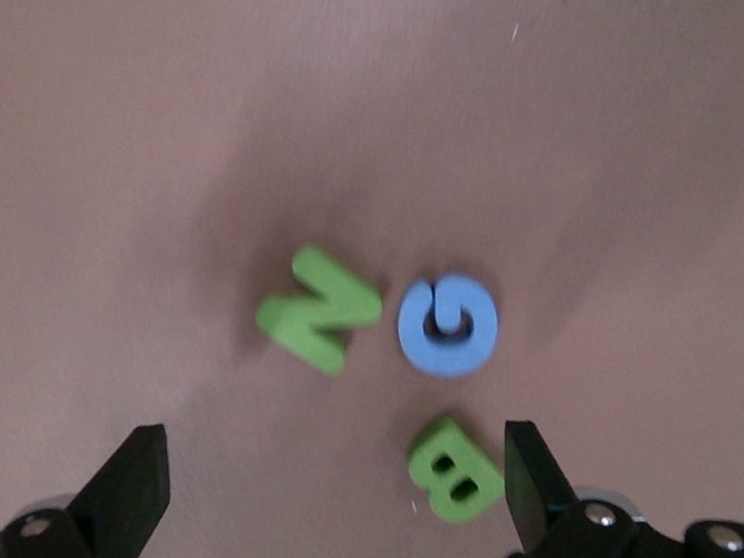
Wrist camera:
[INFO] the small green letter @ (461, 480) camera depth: 19 cm
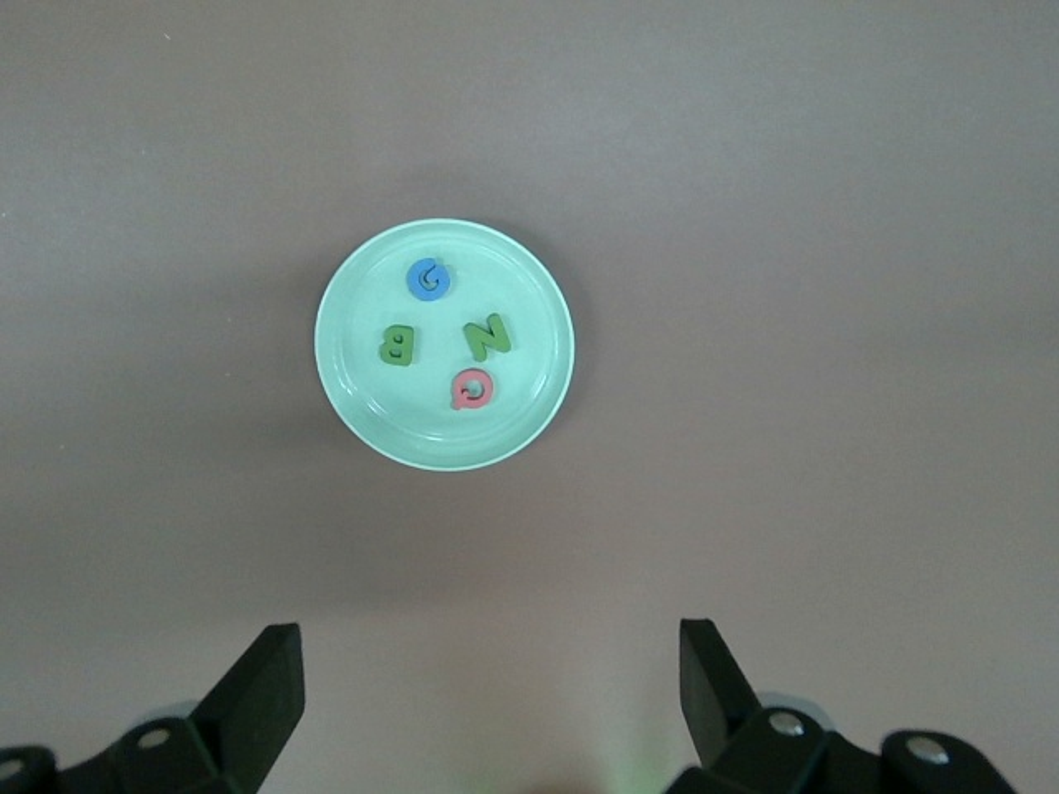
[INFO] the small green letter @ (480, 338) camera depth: 51 cm
